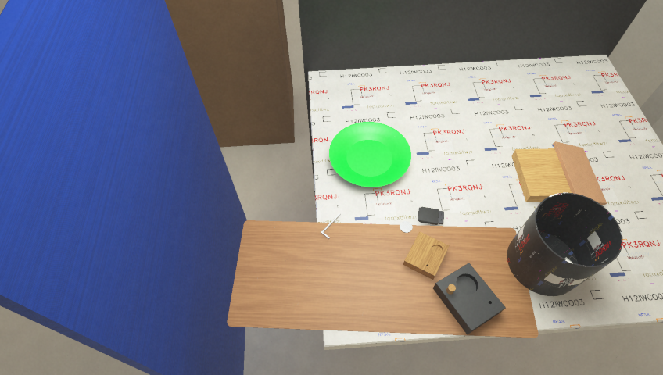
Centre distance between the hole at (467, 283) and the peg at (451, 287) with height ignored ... 4 centimeters
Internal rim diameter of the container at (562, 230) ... 13 centimeters
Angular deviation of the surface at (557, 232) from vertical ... 2°
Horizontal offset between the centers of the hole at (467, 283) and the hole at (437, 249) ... 8 centimeters
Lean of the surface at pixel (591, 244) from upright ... 1°
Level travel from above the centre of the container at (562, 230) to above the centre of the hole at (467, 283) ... 17 centimeters
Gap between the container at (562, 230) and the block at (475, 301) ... 7 centimeters
